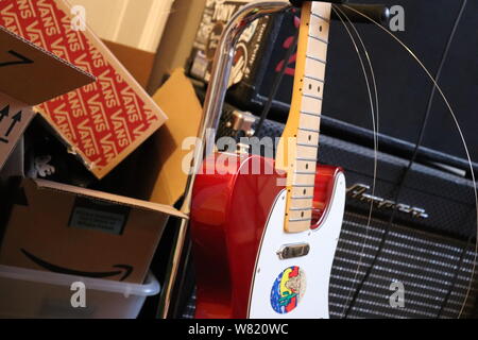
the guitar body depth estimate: 1122 mm
